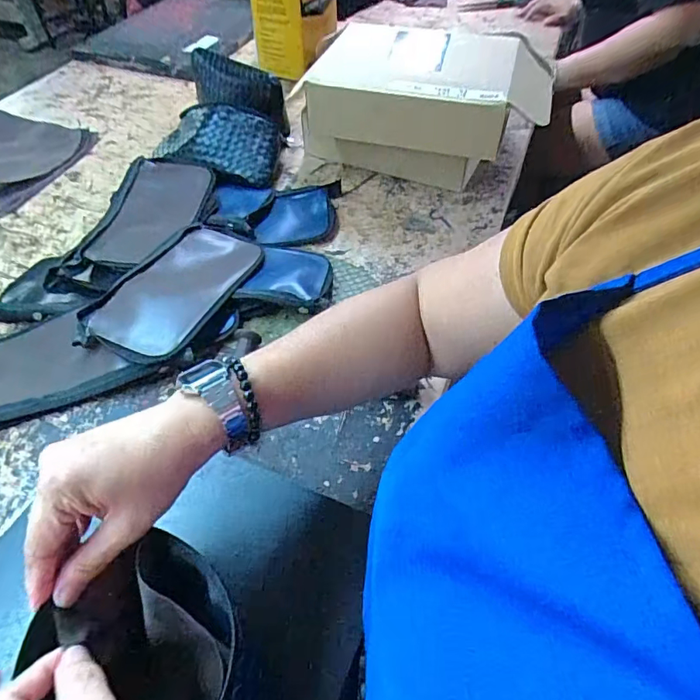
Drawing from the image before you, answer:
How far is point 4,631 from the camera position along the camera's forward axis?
1.210 ft

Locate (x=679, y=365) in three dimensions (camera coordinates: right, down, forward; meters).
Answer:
(0.114, 0.005, 0.173)

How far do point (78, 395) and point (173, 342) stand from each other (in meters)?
0.106

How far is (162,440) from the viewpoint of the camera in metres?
0.302

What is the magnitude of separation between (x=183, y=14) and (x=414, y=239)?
998 mm

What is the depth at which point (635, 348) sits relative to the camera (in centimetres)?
18.7

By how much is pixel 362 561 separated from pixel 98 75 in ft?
3.809

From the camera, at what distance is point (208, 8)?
3.799 feet

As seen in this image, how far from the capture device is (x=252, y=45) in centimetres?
114.1

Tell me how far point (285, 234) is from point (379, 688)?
572 mm

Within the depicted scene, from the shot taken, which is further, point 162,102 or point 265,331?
point 162,102

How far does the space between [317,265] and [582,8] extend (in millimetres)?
1231

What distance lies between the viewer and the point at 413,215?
28.78 inches

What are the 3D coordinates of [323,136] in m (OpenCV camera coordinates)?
(-0.039, -0.315, 0.742)

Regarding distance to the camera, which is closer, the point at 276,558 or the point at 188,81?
the point at 276,558

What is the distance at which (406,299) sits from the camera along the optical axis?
386mm

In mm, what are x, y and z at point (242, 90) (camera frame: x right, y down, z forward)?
(-175, -424, 821)

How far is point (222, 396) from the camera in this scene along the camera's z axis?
324 mm

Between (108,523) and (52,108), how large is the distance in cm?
103.4

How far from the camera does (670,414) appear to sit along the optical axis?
167 mm

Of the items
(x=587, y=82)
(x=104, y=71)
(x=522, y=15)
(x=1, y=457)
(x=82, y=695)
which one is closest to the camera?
(x=82, y=695)

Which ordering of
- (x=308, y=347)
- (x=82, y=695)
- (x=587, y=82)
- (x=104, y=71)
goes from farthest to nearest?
(x=104, y=71)
(x=587, y=82)
(x=308, y=347)
(x=82, y=695)

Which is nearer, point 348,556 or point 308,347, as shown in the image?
point 308,347
